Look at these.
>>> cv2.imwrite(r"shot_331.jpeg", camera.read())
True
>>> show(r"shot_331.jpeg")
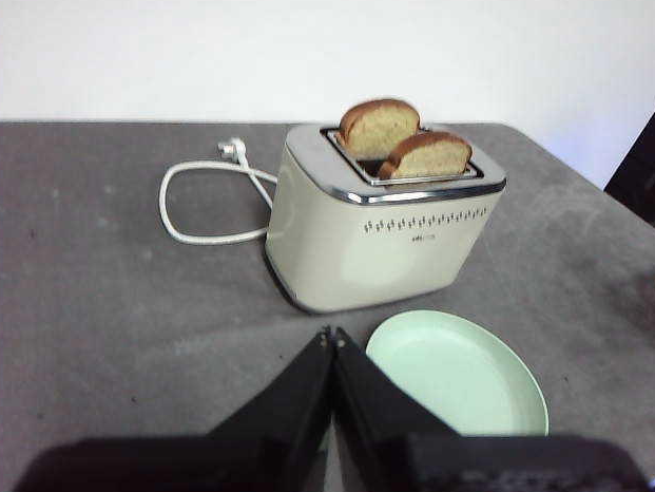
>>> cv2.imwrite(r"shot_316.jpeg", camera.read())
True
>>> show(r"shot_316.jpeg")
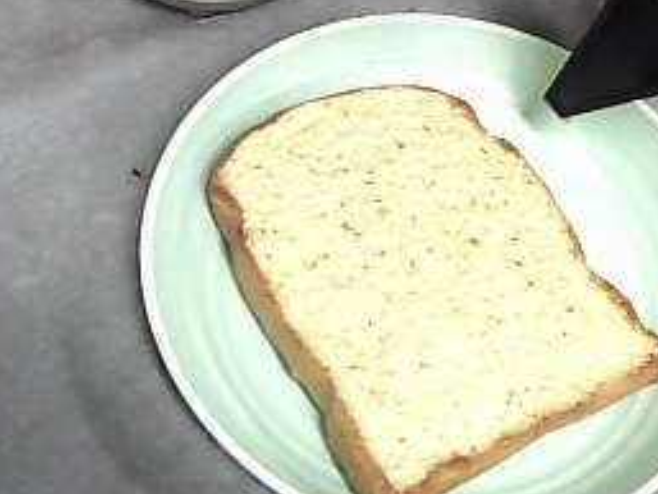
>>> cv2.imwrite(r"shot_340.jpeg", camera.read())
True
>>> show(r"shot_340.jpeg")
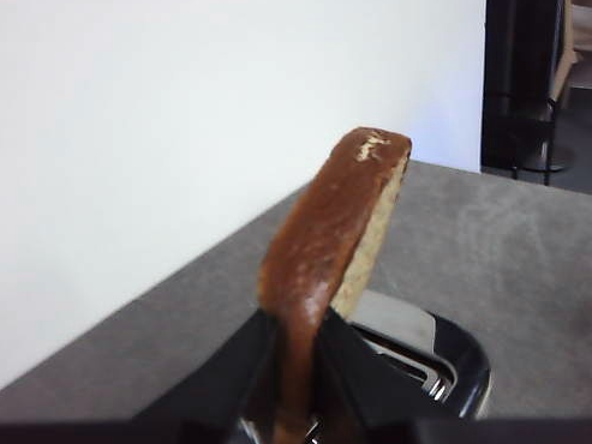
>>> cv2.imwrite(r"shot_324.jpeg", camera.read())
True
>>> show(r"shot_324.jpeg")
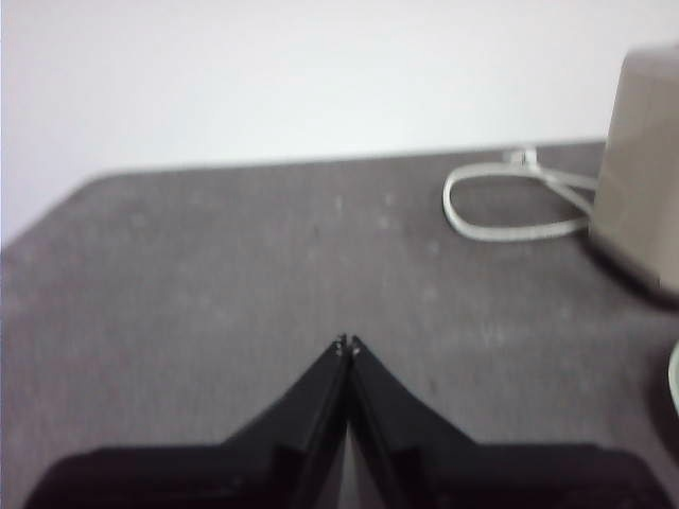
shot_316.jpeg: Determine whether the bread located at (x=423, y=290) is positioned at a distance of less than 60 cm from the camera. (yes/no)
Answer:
Yes.
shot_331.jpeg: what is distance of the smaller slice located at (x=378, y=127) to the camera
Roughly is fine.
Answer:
53 cm.
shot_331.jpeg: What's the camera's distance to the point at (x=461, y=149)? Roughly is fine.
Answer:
50 cm.
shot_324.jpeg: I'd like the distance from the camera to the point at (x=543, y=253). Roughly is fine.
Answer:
46 cm.
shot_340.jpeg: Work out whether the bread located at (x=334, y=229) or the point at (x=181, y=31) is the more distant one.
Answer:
The point at (x=181, y=31).
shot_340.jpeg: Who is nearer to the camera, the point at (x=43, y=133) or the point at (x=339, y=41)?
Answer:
The point at (x=43, y=133).
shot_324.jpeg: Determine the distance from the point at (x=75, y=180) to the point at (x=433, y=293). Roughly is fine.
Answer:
64 cm.
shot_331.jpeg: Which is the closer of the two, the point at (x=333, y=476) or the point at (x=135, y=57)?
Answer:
The point at (x=333, y=476).
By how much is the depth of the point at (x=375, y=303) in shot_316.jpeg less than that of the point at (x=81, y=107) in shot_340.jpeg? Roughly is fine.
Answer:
24 cm.
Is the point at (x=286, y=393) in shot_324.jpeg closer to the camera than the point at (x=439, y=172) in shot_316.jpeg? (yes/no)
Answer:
Yes.
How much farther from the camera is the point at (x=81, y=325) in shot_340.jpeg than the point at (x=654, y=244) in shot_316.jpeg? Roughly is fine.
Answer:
29 cm.
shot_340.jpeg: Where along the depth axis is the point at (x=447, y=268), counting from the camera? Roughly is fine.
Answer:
73 cm.
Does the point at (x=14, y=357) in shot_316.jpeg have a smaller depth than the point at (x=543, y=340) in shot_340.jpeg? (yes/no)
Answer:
Yes.
